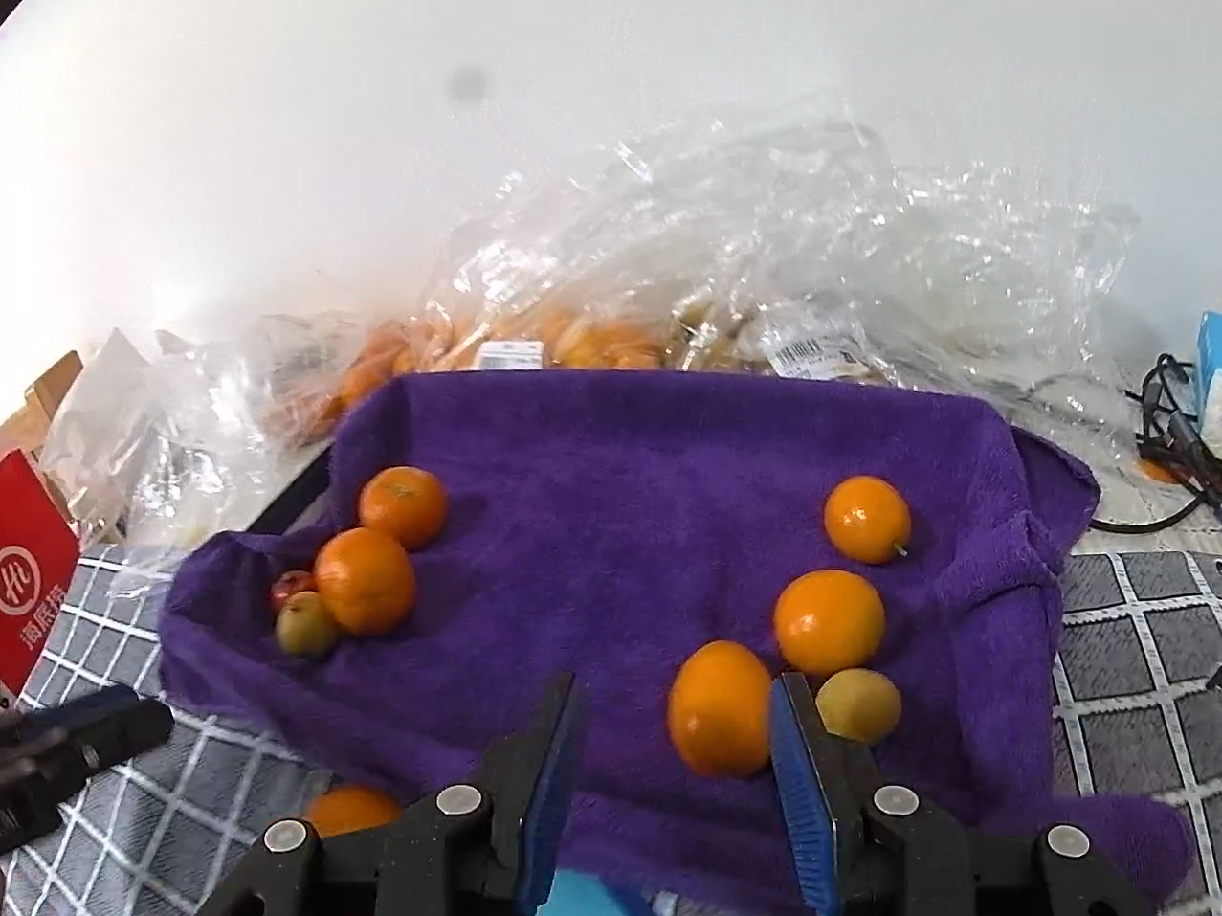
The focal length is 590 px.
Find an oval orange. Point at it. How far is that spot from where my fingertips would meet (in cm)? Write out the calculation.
Where the fingertips would meet: at (681, 702), depth ~ 12.9 cm
Oval orange: at (721, 708), depth ~ 15.1 cm
Forward = object depth - fingertip depth = 15.1 - 12.9 = 2.2 cm
Right of the fingertips ~ 1.1 cm
Down from the fingertips ~ 0.8 cm
Total distance = sqrt(forward**2 + right**2 + down**2) = sqrt(2.2**2 + 1.1**2 + 0.8**2) = 2.6 cm
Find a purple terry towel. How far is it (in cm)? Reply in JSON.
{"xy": [666, 501], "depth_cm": 25.4}
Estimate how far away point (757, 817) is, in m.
0.148
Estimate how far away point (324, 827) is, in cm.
13.3
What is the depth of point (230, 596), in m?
0.213
